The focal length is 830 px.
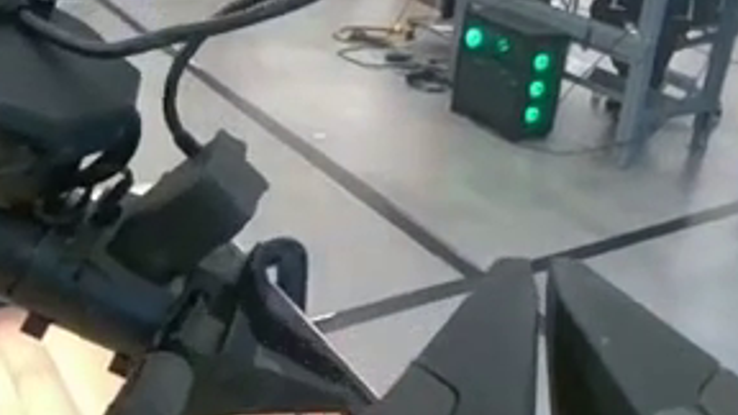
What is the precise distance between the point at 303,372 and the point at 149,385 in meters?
0.086

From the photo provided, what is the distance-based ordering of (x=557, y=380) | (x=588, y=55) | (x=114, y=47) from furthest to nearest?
(x=588, y=55) > (x=114, y=47) > (x=557, y=380)

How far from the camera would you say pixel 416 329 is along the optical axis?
215.8 cm

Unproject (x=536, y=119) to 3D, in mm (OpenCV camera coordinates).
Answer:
(718, -377, 3443)

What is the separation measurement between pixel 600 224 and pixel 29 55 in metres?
2.674

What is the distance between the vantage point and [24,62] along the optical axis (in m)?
0.335

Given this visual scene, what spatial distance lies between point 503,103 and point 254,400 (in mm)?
3188

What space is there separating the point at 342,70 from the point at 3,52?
3842mm

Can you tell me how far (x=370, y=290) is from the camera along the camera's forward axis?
2.314 meters

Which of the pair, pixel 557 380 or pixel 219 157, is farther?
pixel 219 157

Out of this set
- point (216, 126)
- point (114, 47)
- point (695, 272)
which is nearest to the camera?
point (114, 47)

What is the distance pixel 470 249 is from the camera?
257.0cm

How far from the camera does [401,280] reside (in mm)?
2383

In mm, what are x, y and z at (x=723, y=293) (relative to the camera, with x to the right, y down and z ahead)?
(1115, 270, 2509)

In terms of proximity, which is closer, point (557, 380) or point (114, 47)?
point (557, 380)

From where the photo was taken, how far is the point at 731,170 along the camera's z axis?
11.278 ft

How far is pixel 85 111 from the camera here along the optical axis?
0.338m

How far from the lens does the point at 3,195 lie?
0.359m

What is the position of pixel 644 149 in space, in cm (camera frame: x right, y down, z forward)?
(122.5, -25.6, 355.3)

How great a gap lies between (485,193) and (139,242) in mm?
2634

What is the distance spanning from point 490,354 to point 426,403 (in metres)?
0.011

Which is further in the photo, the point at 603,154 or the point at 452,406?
the point at 603,154

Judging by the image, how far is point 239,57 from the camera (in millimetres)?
4164
